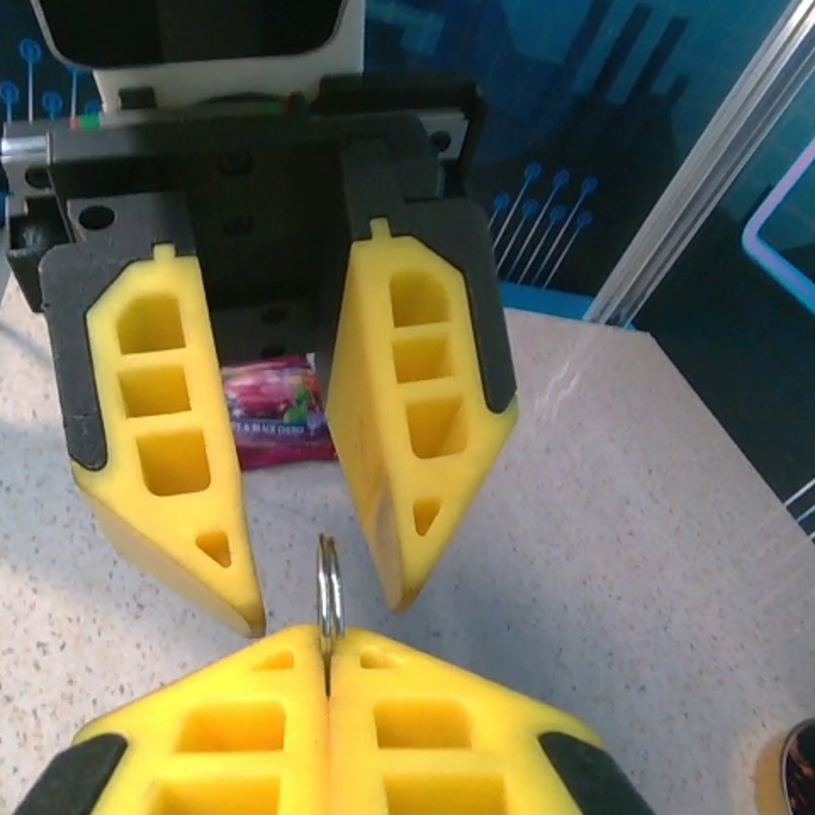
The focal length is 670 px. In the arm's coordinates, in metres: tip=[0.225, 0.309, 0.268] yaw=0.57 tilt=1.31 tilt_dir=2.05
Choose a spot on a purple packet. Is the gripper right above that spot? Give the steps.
Purple packet: at (274, 416)
Going straight down, the gripper lands: below the picture
Error right in the picture ≈ 0.035 m
Error up in the picture ≈ 0.299 m
Picture right, in the arm's axes = (cos(yaw), sin(yaw)) = (cos(0.57), sin(0.57)) = (0.842, 0.540)
Picture up, in the arm's axes = (-sin(yaw), cos(yaw)) = (-0.540, 0.842)
Move = error right × picture right + error up × picture up = 0.035 × (0.842, 0.540) + 0.299 × (-0.540, 0.842) = (-0.132, 0.271) m
New position = tip + move = (0.225, 0.309) + (-0.132, 0.271) = (0.093, 0.580) m
Length of the move = √((-0.132)² + 0.271²) = 0.301 m
Lined up (within 0.02 m)? 0.301 ≥ 0.02, so no
